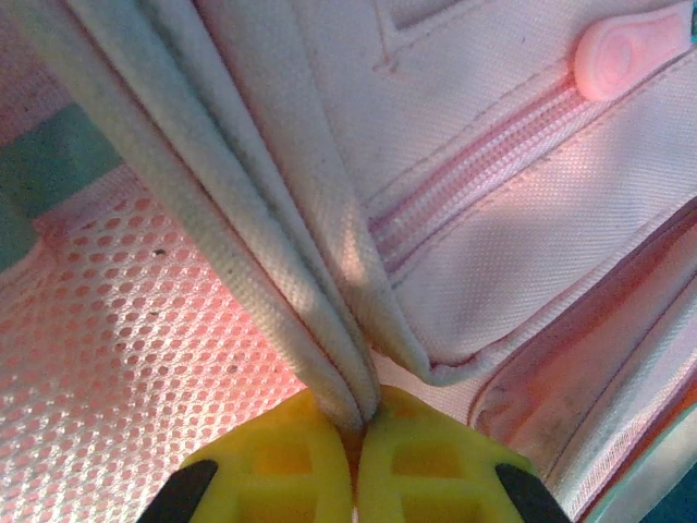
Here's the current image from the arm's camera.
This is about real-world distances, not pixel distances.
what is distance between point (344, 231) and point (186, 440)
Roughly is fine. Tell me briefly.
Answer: Straight line: 61 millimetres.
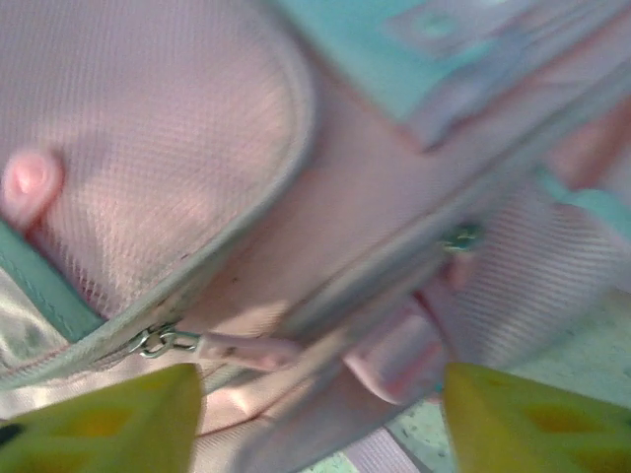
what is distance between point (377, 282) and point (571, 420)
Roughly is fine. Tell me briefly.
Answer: Straight line: 61 millimetres.
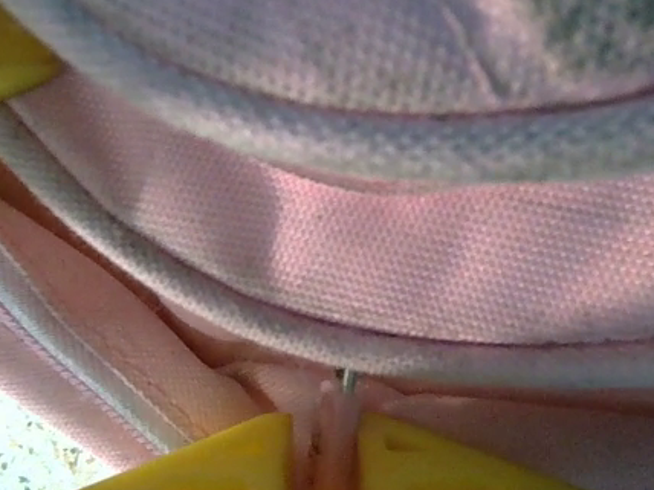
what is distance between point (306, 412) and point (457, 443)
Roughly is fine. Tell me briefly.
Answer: Straight line: 27 millimetres.
